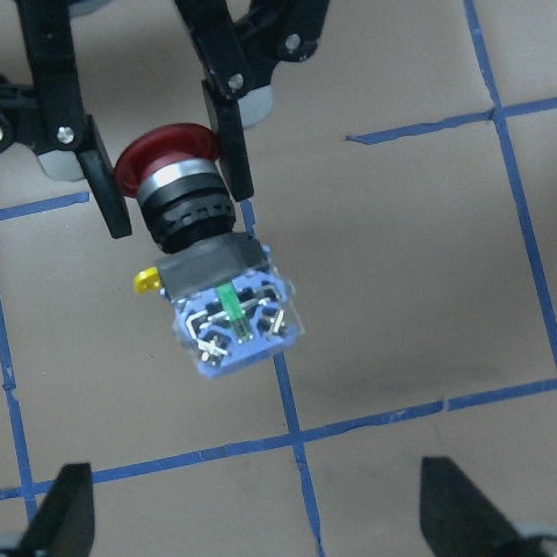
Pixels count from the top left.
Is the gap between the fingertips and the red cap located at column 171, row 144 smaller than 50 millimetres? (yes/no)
No.

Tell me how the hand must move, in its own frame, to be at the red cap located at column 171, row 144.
27 millimetres to the left, then 100 millimetres up, then 38 millimetres forward.

